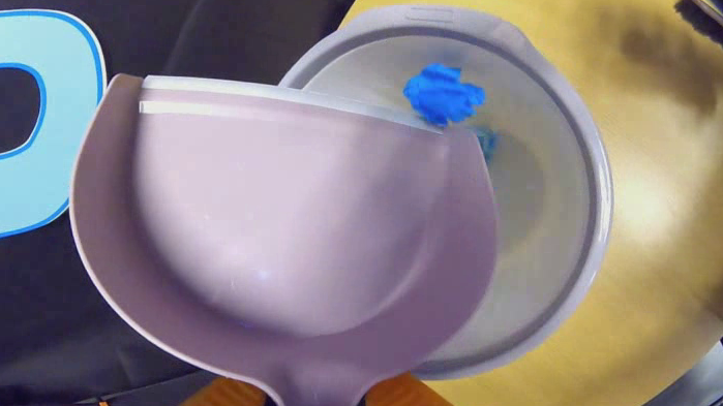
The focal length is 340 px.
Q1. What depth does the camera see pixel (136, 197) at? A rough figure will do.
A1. 13 cm

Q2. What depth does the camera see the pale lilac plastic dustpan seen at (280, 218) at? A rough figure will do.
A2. 15 cm

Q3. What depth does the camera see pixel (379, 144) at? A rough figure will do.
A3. 17 cm

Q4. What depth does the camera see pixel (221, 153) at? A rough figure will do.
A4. 15 cm

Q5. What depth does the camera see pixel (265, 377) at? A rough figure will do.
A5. 10 cm

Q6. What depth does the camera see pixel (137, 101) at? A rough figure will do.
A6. 13 cm

